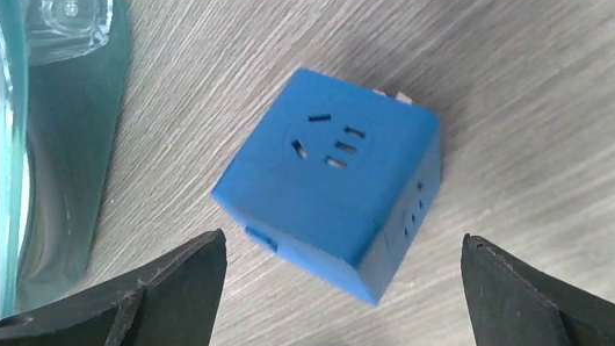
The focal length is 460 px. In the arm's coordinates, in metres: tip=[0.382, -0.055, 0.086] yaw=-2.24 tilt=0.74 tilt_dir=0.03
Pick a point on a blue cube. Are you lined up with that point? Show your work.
Blue cube: pixel (332, 181)
Spot straight below the gripper: (340, 242)
Offset right in the image ≈ -0.005 m
Offset up in the image ≈ 0.019 m
Image right, in the arm's axes = (cos(yaw), sin(yaw)) = (cos(-2.24), sin(-2.24)) = (-0.620, -0.784)
Image up, in the arm's axes = (-sin(yaw), cos(yaw)) = (0.784, -0.620)
Move = offset right × image right + offset up × image up = -0.005 × (-0.620, -0.784) + 0.019 × (0.784, -0.620) = (0.018, -0.008) m
Goal = tip + move = (0.382, -0.055) + (0.018, -0.008) = (0.400, -0.063) m
Distance to move = √(0.018² + (-0.008)²) = 0.01970 m
Lined up (within 0.02 m)? 0.01970 < 0.02, so yes
